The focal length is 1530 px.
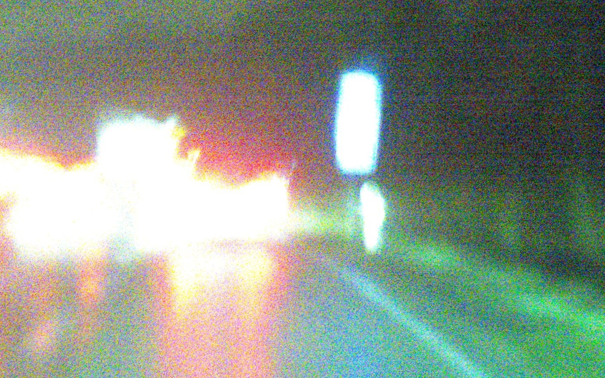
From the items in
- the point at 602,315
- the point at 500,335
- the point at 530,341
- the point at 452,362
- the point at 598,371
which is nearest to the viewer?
the point at 598,371

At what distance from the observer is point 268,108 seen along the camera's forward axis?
3307cm

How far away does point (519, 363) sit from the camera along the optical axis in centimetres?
1180

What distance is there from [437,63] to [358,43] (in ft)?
5.80

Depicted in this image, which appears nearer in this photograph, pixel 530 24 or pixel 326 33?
pixel 326 33

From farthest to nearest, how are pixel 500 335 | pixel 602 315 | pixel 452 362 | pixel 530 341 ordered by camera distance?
pixel 602 315 → pixel 500 335 → pixel 530 341 → pixel 452 362

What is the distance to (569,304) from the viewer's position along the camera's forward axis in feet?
54.1

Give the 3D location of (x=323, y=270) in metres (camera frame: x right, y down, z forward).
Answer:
(0.44, 1.74, 33.01)

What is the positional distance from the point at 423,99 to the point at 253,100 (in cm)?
363

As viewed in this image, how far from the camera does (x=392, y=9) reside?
32689 mm

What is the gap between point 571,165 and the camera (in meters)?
36.7

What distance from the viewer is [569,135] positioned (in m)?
36.2

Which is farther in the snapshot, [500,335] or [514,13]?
[514,13]

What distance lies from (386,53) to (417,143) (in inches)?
80.3

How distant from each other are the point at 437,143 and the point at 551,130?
15.0 feet

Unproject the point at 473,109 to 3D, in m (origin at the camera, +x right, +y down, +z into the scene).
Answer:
(3.65, -1.70, 32.86)

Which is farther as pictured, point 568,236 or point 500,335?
point 568,236

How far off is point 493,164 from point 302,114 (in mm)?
4203

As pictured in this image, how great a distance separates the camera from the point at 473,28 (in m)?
32.9

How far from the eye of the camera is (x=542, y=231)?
36.3 metres

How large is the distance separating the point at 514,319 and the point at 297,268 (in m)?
18.6

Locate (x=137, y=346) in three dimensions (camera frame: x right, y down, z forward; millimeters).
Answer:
(-1324, 1256, 12316)

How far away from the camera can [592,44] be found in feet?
119
